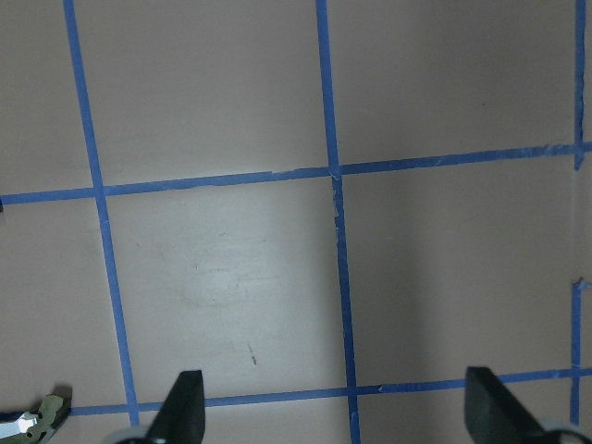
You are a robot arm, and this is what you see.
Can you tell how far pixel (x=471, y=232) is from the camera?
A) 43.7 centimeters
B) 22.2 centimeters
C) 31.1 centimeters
A)

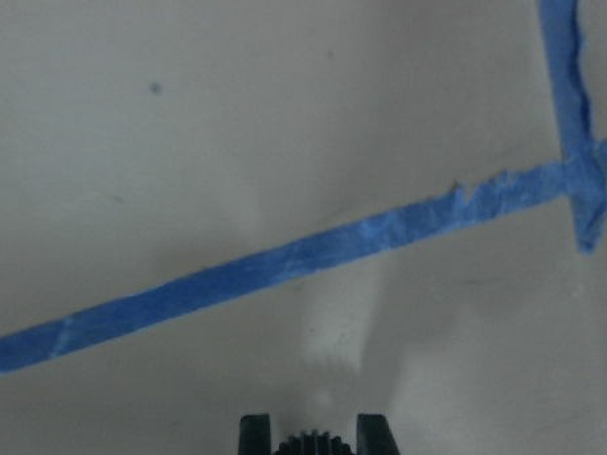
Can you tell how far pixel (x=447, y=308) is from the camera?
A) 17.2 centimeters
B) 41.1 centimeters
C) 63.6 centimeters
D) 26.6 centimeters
A)

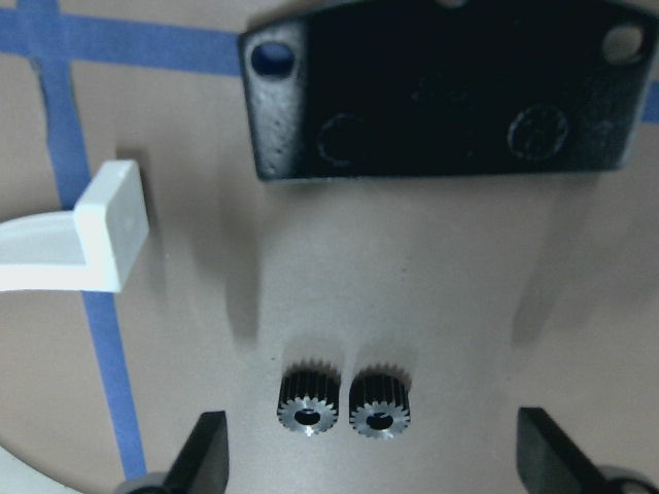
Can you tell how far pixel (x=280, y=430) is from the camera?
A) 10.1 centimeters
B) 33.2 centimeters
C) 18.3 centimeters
C)

